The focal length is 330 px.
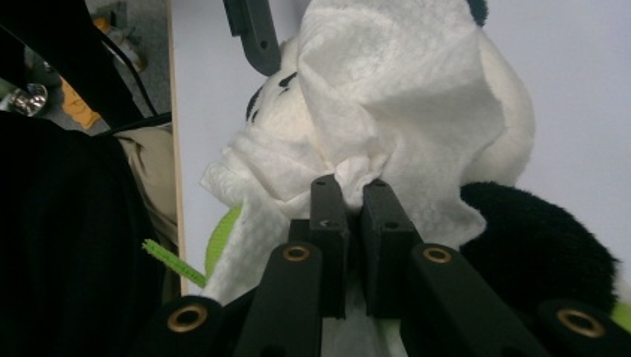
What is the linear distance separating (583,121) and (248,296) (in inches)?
9.86

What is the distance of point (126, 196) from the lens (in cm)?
30.7

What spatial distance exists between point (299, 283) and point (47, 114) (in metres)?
1.384

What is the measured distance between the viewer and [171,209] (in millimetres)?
329

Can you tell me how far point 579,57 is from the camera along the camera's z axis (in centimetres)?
23.2

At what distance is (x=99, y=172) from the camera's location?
11.82 inches

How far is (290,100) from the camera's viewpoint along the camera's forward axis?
0.138 metres

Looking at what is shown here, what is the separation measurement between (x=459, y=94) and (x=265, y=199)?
2.99 inches

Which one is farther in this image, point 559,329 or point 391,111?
point 391,111

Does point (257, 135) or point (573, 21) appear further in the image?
point (573, 21)

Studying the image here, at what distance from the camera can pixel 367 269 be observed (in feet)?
0.275

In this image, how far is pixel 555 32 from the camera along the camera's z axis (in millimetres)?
242

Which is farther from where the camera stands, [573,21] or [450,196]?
[573,21]

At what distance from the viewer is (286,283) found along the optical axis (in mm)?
62

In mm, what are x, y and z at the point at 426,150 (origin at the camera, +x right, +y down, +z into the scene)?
(41, -10, 119)

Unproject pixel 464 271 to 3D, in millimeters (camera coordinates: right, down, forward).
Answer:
(29, 18, 63)

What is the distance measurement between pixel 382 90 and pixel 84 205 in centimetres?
28.4
